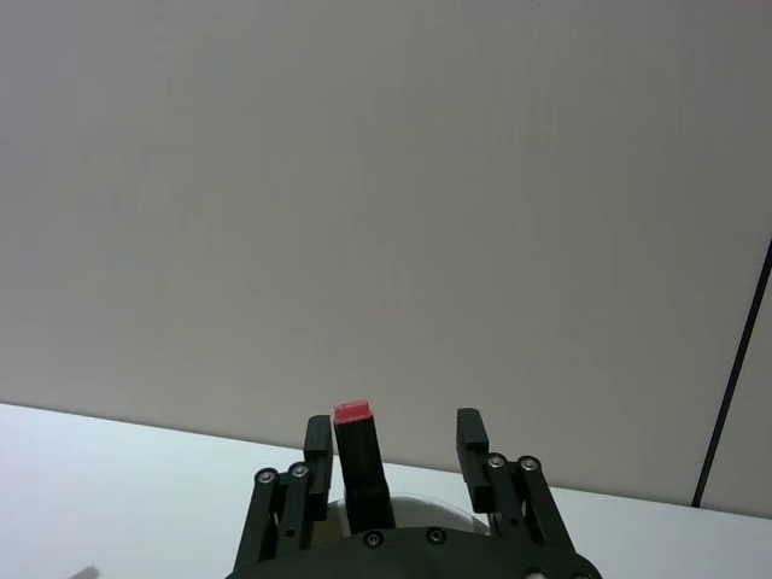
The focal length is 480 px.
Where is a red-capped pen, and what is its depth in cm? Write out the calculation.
Pixel: (355, 454)
Edge pixels: (341, 470), (381, 463)
Size in the image = √((381 − 341)² + (470 − 463)²) = 41 px
Physical size ≈ 1.3 cm
Distance from the camera = focal length × physical size / size in the image = 480 × 1.3 / 41 = 15.2 cm
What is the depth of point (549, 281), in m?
0.28
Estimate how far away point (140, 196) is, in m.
0.32
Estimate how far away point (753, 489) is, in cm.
29.4
